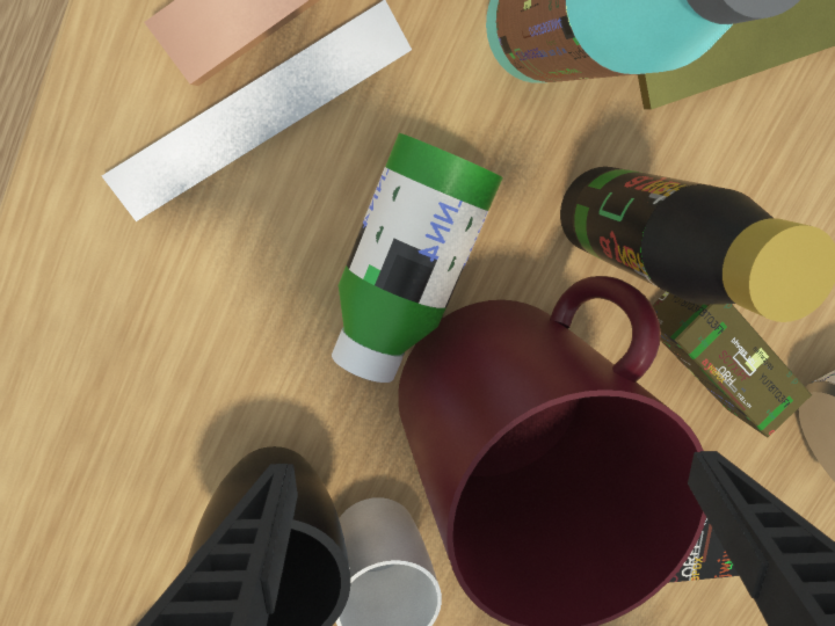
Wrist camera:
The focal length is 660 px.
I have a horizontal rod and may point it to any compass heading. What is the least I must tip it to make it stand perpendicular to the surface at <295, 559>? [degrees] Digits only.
11
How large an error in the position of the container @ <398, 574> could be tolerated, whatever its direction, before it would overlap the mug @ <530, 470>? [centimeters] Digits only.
2.5
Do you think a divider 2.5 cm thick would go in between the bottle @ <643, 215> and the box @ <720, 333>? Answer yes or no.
yes
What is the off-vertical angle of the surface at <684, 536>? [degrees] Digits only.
0
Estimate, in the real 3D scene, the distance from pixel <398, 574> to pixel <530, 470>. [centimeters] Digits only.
8.9
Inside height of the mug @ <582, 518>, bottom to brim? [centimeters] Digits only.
10.8
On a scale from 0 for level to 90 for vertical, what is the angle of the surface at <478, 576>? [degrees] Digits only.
90
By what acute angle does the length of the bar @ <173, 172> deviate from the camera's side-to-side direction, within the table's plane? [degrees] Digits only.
30
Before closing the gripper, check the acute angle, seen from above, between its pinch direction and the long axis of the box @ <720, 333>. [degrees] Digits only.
45
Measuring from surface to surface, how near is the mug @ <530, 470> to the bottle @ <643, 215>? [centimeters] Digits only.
0.4
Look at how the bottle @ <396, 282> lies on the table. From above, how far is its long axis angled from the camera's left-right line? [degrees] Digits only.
67
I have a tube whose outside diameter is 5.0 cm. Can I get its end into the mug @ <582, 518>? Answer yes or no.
yes
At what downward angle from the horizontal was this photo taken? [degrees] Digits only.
70
